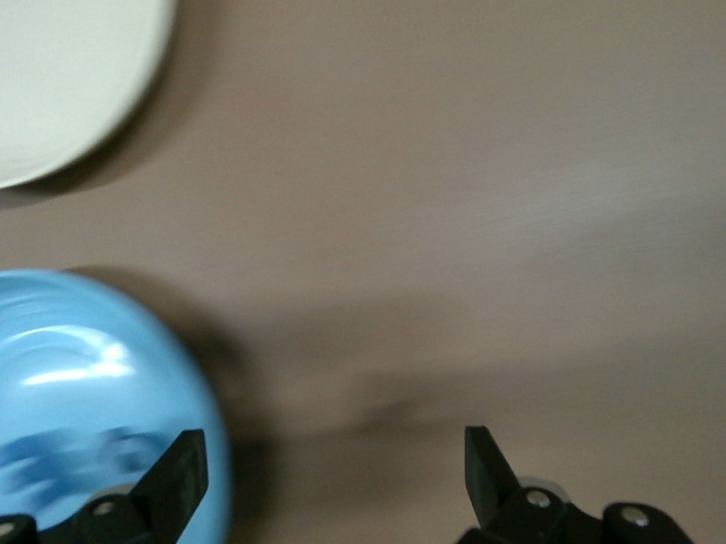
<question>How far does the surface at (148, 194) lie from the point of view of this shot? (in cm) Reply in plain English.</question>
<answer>The depth is 22.7 centimetres.</answer>
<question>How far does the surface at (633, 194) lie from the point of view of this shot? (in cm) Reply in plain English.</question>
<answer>The depth is 20.4 centimetres.</answer>
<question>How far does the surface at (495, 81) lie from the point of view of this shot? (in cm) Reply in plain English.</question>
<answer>The depth is 21.0 centimetres.</answer>
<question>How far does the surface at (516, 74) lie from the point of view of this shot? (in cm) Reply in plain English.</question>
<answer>The depth is 20.9 centimetres.</answer>
